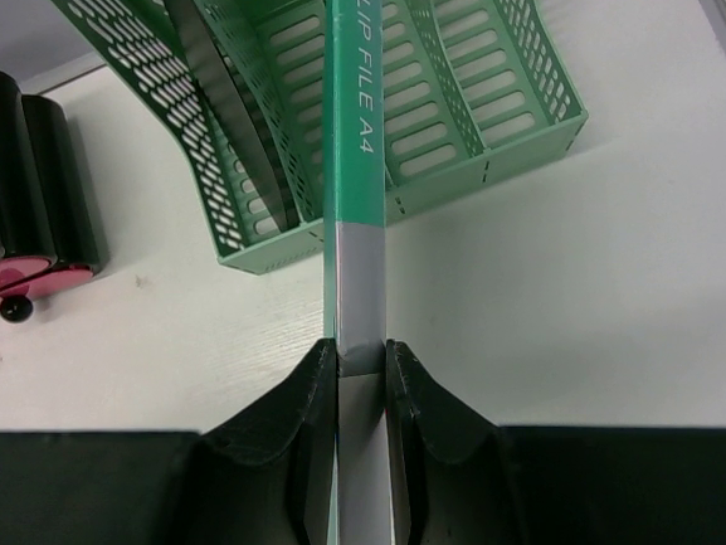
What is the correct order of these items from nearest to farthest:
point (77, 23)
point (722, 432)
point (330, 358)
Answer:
point (722, 432) → point (330, 358) → point (77, 23)

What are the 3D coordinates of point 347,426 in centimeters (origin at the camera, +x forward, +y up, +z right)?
(13.3, -4.1, -0.4)

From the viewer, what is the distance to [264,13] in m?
0.518

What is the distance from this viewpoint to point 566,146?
1.445ft

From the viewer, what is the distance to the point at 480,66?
493mm

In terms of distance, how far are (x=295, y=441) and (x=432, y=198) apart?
0.398 m

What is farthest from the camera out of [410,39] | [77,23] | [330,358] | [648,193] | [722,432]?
[410,39]

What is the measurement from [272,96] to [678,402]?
1.536ft

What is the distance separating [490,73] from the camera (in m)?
0.487

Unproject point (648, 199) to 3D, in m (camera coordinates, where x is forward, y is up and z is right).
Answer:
(0.453, 0.067, 0.262)

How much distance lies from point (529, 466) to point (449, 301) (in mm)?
448

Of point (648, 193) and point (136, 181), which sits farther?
point (136, 181)

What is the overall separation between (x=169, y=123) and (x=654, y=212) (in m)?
0.438

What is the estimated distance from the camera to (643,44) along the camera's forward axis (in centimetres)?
47.0

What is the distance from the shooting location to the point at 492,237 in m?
0.474

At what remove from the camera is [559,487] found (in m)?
0.031

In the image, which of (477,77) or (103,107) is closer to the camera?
(477,77)

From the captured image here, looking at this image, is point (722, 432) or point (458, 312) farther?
point (458, 312)

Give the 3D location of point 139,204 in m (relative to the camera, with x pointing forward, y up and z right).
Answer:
(0.542, 0.074, -0.246)

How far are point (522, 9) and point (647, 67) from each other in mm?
140

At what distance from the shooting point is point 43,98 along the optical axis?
521 mm

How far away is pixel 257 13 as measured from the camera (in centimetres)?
51.3

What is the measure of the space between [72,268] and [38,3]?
0.895 feet
